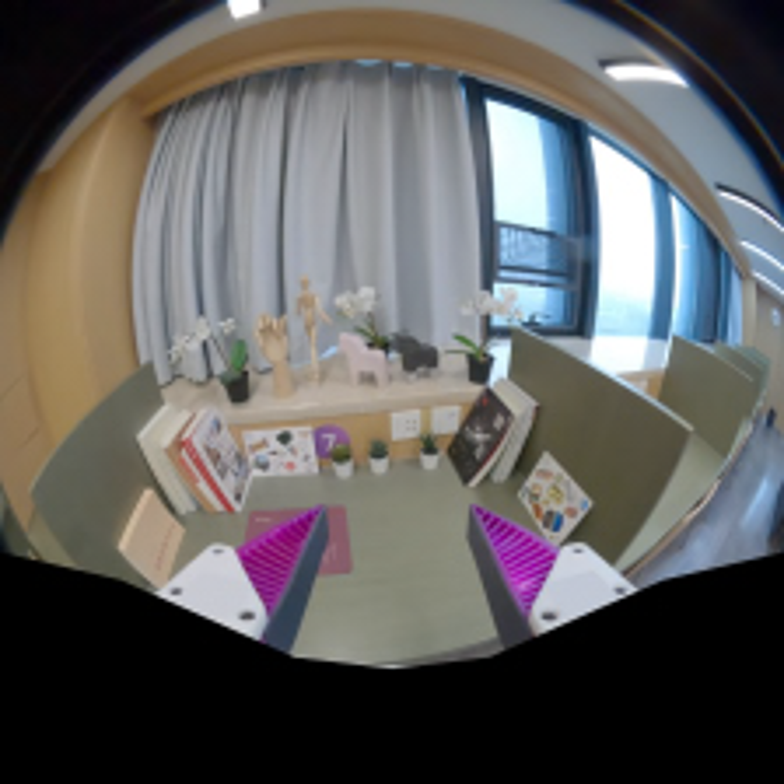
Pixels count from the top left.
(1) Does a tool sliding straight from the green partition to the picture book at (x=484, y=432) move toward the image's right edge?
(a) yes (b) no
Solution: b
(2) Trimming a strip off just one side edge, which side, right or left, would you crop to cut out the green partition but keep the picture book at (x=484, y=432)?
(a) right (b) left
Solution: a
(3) Which border of the image, right or left, is farther from the leaning book at (x=183, y=449)?
(a) right (b) left
Solution: a
(4) If both were the same real size, which would look bigger in the photo: the green partition or the picture book at (x=484, y=432)?
(a) the picture book (b) the green partition
Solution: b
(5) Which wording, closer to or farther from, turns 'the green partition is ___ the lens than the picture book at (x=484, y=432)' into a correct statement?
(a) closer to (b) farther from
Solution: a
(6) Could the gripper sweep through the whole left half of the photo and hit the leaning book at (x=183, y=449)?
(a) yes (b) no
Solution: a
